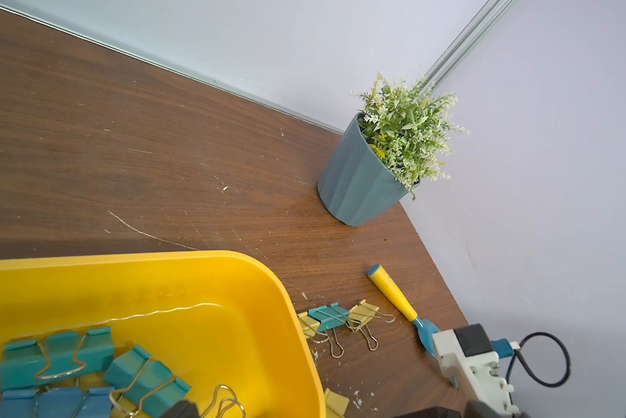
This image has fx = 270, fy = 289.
In an image editor, if I drag the teal clip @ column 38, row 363 horizontally until it overlaps the gripper, which direction, left or right, do I drag? Answer: Right.
If you read the photo like a line of Hebrew text, does the teal clip come before or after the middle? Answer: After.
